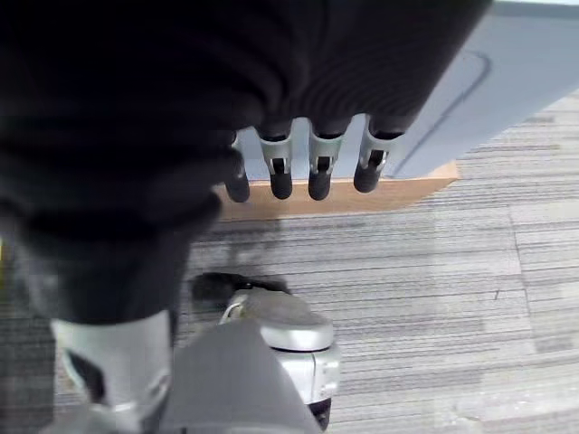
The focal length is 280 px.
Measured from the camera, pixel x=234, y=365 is 18cm away.
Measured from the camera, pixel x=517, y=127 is 65cm away.
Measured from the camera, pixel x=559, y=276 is 59cm away.
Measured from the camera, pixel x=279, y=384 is 18cm away.
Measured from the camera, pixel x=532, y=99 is 22cm away.
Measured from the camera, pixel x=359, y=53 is 7cm away.
